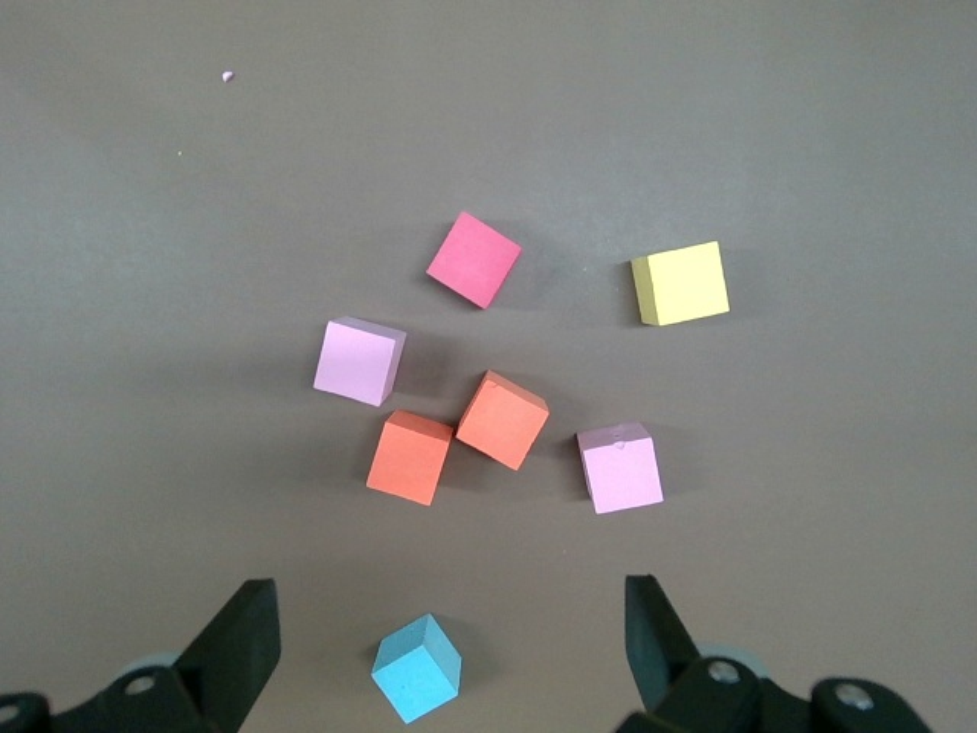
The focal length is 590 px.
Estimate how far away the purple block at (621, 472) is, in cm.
51.9
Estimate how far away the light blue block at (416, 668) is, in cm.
55.5
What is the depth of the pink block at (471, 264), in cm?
48.9
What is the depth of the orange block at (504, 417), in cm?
51.1
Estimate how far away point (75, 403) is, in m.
0.575
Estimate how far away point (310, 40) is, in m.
0.522
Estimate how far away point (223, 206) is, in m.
0.546
